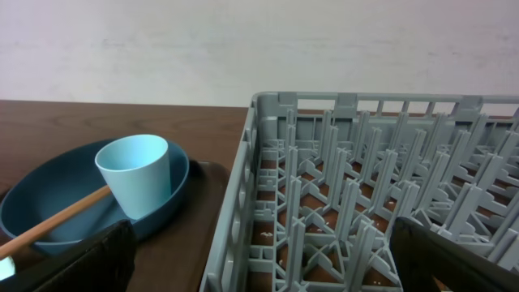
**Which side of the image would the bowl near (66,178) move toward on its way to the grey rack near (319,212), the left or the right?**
right

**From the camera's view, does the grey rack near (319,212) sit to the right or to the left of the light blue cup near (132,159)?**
right

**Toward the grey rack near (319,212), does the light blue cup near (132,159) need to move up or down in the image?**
down

